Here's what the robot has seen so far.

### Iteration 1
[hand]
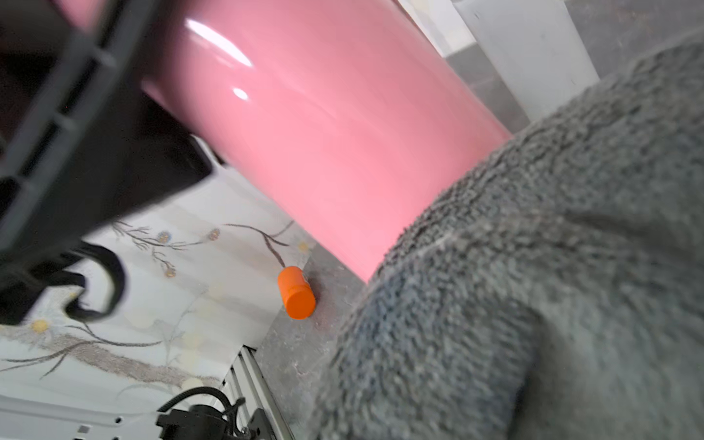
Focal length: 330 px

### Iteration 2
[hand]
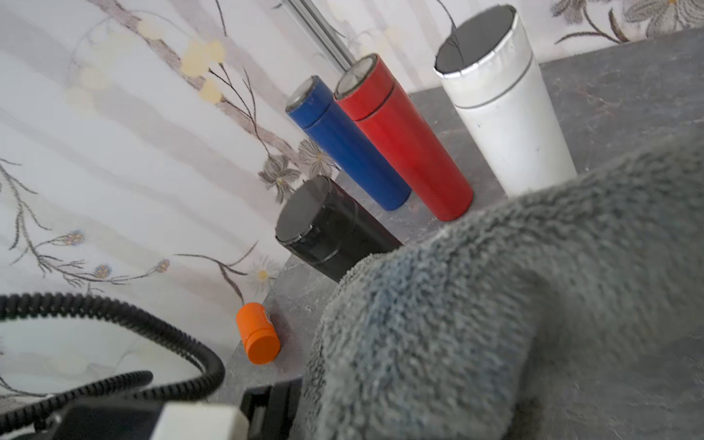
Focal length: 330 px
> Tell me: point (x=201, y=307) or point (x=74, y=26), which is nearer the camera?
point (x=74, y=26)
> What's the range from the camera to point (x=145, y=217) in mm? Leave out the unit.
637
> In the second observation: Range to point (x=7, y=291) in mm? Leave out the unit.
557
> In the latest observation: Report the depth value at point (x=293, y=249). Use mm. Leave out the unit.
261
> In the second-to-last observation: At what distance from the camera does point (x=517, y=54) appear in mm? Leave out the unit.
246
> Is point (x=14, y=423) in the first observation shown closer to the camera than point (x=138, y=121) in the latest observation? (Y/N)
Y
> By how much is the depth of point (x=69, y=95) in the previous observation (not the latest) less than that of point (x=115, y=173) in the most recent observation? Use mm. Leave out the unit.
537
